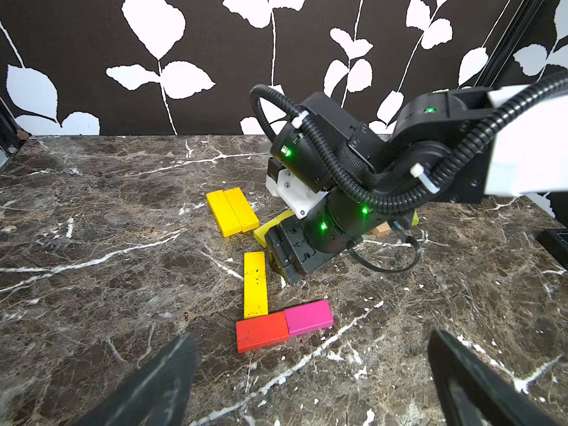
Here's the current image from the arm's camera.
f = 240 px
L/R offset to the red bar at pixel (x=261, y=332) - left 6 centimetres
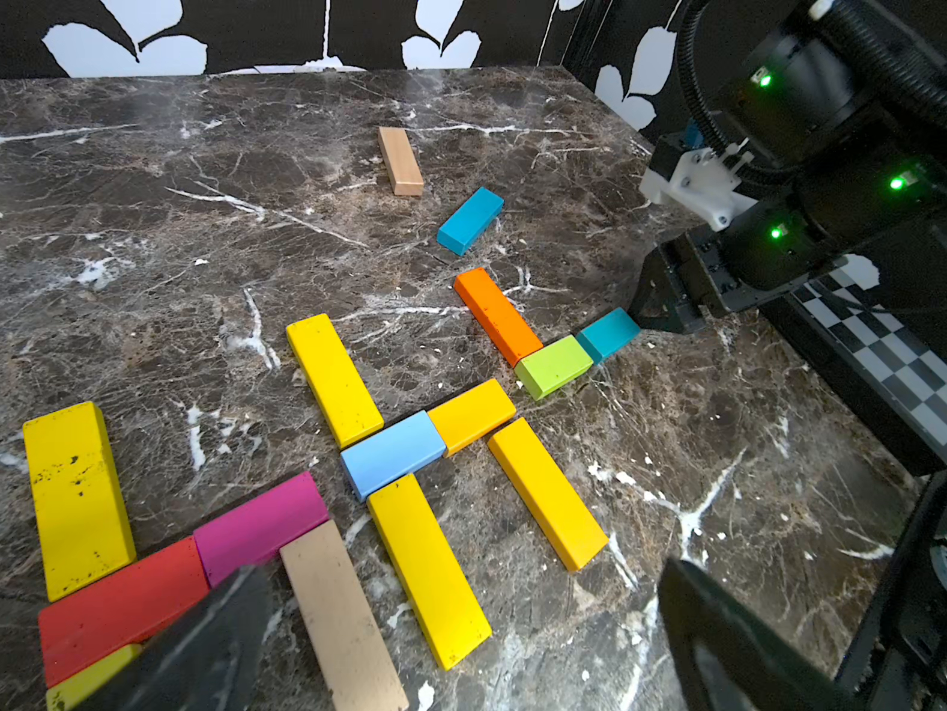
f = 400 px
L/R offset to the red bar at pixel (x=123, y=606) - left 15 centimetres
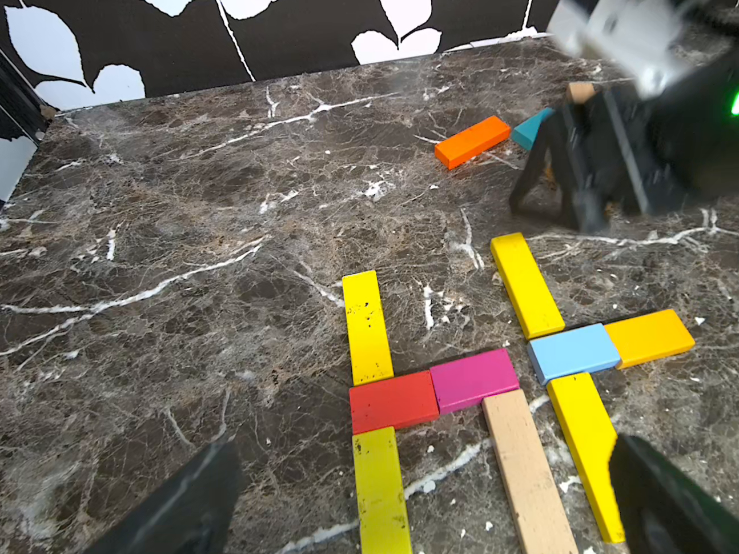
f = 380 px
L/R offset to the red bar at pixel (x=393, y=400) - left 2 centimetres
